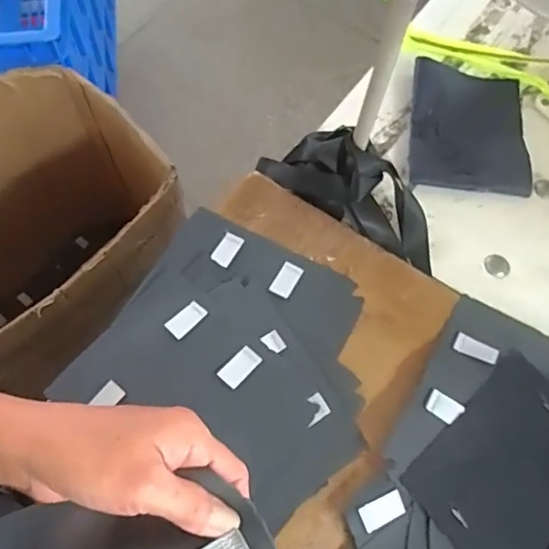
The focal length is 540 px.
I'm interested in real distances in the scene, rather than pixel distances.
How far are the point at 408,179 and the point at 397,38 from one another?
19.9 cm

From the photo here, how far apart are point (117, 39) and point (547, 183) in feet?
5.28

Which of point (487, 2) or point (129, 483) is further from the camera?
point (487, 2)

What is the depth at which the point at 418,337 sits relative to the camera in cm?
51.9

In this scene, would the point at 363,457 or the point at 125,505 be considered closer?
the point at 125,505

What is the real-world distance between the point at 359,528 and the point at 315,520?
37 mm

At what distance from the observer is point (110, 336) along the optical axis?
50.1 cm

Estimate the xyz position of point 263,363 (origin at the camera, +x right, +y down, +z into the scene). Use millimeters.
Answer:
(-10, 79, 489)

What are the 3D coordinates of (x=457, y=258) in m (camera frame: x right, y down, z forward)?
(0.188, -0.016, 0.566)

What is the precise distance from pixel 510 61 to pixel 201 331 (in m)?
0.51

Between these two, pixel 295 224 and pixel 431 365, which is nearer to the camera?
pixel 431 365

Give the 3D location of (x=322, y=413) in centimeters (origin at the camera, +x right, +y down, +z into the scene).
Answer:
(4.2, 12.1, 47.8)

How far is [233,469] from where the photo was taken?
0.899 ft

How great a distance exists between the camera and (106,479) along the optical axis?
23.3 centimetres

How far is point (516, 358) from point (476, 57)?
1.284ft

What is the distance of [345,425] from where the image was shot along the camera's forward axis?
480 mm

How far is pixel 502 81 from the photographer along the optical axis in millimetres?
673

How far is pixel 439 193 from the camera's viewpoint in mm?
595

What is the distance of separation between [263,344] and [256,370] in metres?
0.03

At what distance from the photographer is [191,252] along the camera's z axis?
55.1 centimetres

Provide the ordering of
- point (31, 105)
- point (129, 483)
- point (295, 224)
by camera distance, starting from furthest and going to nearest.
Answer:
point (31, 105) > point (295, 224) > point (129, 483)

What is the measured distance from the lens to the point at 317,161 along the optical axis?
56.1 cm

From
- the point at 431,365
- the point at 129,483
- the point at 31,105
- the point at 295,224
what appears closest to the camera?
the point at 129,483
